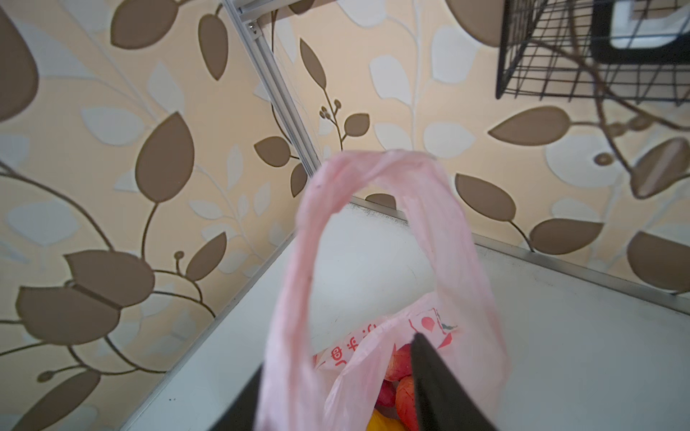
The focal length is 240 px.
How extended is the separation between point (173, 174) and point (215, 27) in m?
0.263

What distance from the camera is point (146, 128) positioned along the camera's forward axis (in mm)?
399

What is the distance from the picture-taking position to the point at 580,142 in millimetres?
284

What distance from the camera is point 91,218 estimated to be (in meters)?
0.374

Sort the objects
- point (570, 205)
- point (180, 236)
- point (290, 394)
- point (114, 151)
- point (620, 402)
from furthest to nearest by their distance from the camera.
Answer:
1. point (180, 236)
2. point (114, 151)
3. point (570, 205)
4. point (620, 402)
5. point (290, 394)

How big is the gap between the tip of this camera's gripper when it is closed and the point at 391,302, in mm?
355

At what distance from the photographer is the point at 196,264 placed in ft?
1.683

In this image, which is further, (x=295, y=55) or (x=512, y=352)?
(x=295, y=55)

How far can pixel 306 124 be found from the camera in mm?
586

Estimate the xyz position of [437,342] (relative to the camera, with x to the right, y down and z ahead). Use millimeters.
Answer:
(64, 94, 183)

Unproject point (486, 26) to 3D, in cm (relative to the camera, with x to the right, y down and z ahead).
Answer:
(14.6, -18.9, 26.6)

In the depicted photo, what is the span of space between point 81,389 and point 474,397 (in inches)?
24.76

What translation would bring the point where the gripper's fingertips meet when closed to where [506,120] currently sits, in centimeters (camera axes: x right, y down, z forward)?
(20.2, -16.0, 22.1)

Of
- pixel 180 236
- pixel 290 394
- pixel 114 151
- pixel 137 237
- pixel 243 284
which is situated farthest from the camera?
pixel 243 284

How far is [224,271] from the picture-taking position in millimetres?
567

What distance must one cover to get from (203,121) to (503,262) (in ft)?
1.958

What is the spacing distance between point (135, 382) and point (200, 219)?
32.3 cm

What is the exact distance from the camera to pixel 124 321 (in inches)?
17.30

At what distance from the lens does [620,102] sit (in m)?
0.243

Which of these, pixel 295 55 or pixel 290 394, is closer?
pixel 290 394

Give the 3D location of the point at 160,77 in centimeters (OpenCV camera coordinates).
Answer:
(-31.6, -20.5, 39.7)

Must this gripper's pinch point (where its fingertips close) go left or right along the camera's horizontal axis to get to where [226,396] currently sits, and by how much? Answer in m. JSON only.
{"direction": "left", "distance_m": 0.210}

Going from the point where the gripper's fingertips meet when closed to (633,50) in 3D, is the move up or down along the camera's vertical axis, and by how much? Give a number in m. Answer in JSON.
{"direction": "up", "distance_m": 0.128}

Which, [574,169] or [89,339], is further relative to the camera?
[89,339]

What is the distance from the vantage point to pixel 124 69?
0.363 metres

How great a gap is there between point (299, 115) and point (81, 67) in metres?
0.349

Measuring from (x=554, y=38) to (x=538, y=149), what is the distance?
12.1cm
